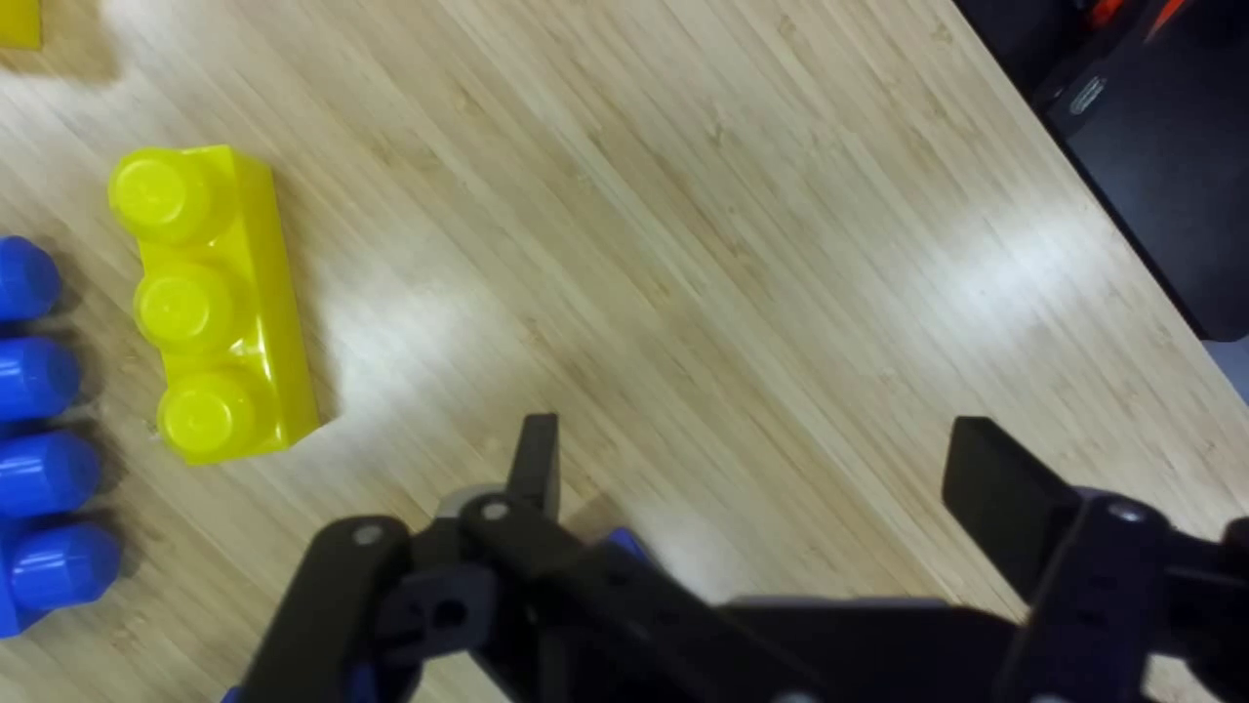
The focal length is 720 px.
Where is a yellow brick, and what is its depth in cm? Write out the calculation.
Pixel: (224, 311)
Endpoints: (183, 149), (244, 458)
Size in pixels = sqrt((244 - 183)^2 + (458 - 149)^2) = 315 px
Real size: about 9.2 cm
Distance = focal length * real size / size in pixels = 720 * 9.2 / 315 = 21.0 cm
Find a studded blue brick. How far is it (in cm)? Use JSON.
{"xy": [45, 474], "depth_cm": 22.3}
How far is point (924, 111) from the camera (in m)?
0.283
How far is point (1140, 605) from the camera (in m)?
0.087
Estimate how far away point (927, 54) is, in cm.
28.1
